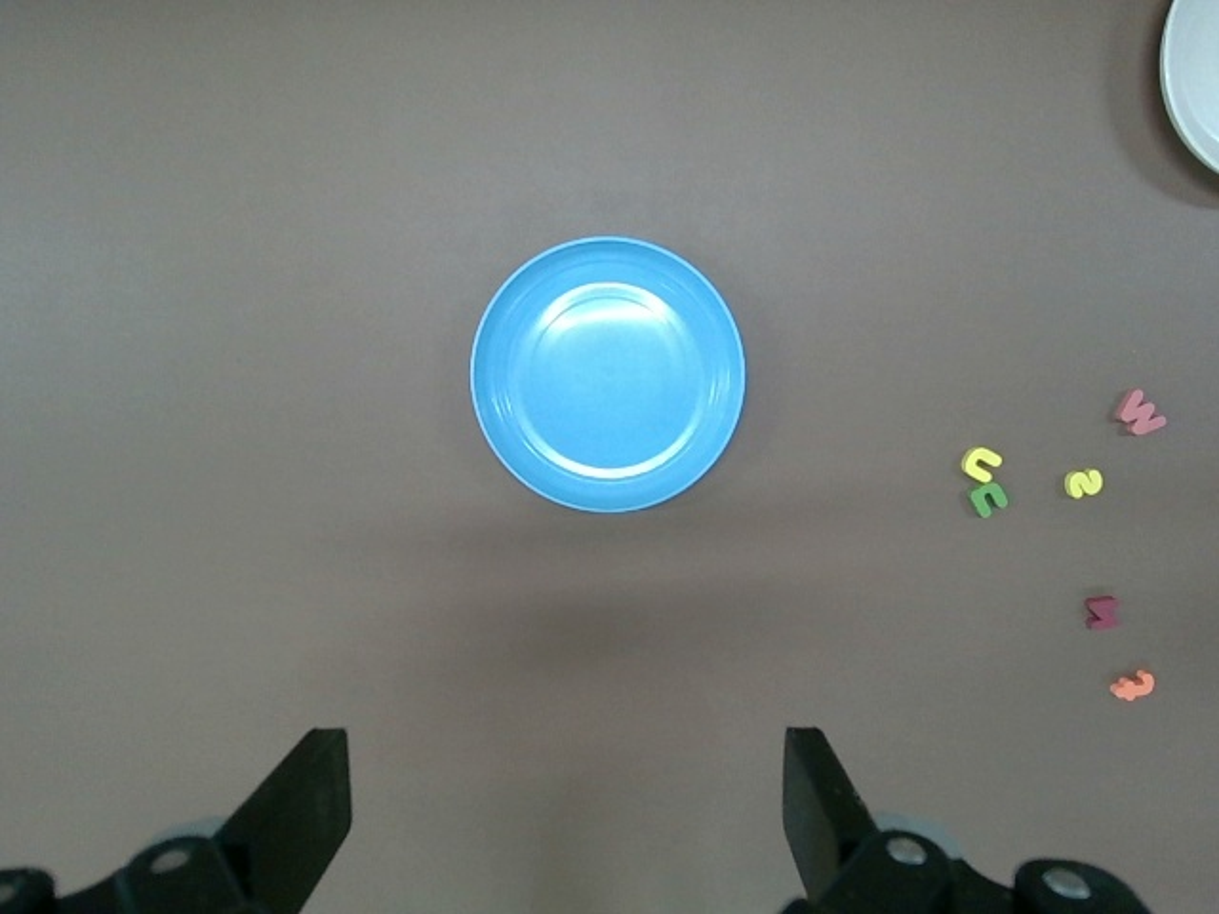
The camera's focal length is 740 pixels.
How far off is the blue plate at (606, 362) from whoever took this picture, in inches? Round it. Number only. 22
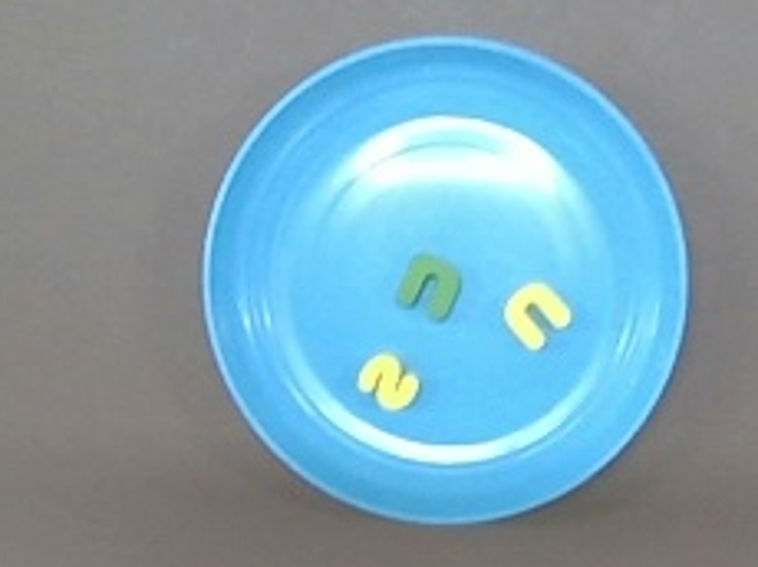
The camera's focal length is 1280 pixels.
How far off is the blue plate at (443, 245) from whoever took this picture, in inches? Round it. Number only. 21
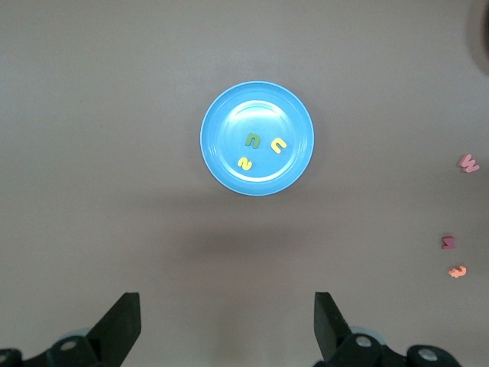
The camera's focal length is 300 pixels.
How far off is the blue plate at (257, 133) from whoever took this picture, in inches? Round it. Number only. 21
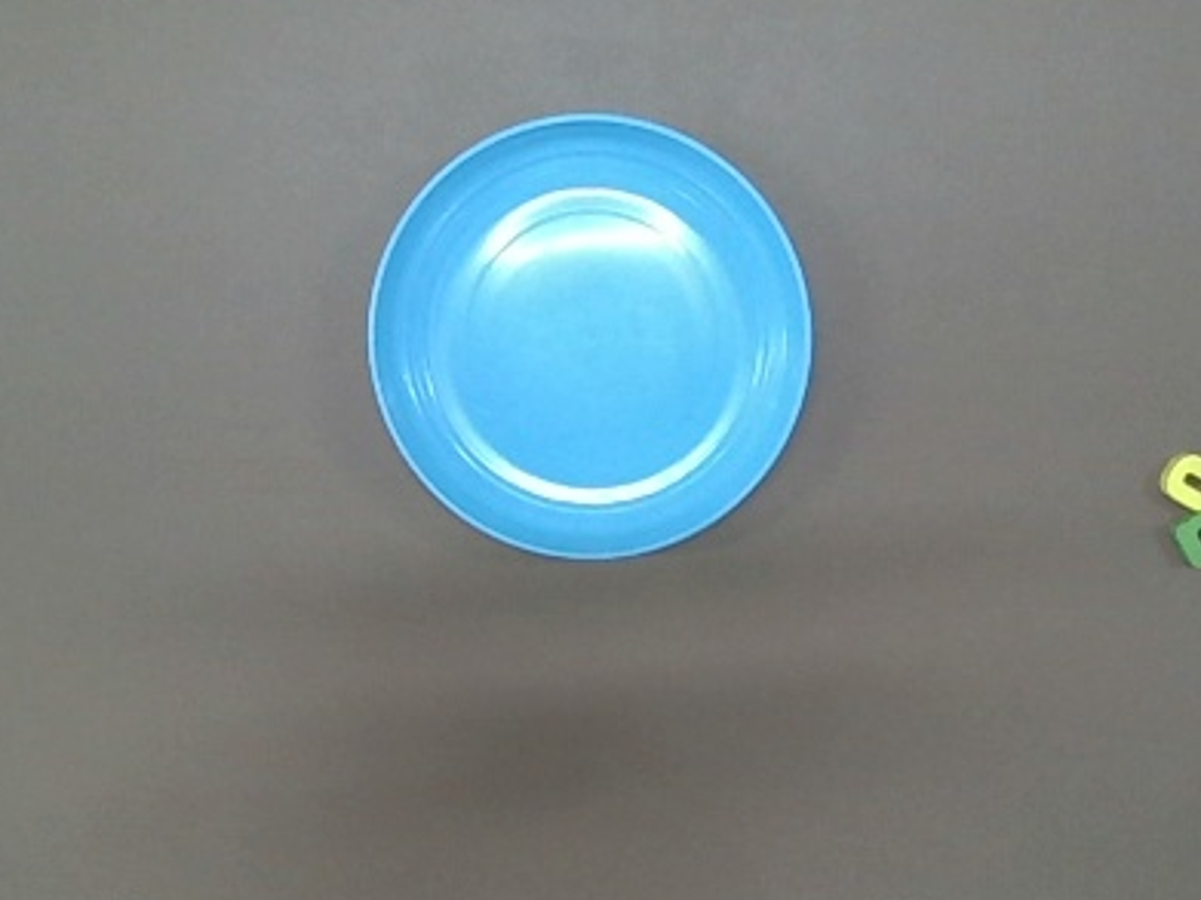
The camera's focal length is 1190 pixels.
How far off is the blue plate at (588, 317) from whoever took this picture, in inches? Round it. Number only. 22
